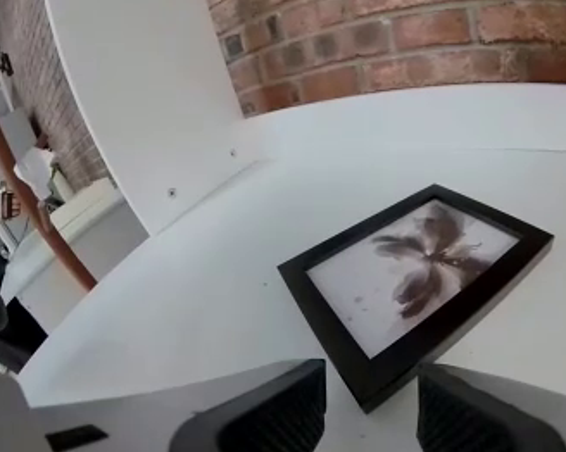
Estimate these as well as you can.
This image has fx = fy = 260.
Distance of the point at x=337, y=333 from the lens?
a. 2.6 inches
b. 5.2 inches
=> b
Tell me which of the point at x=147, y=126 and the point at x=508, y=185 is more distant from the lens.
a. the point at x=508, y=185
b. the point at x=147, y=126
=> b
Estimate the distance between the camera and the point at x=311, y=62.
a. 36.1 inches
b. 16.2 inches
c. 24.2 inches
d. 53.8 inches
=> b
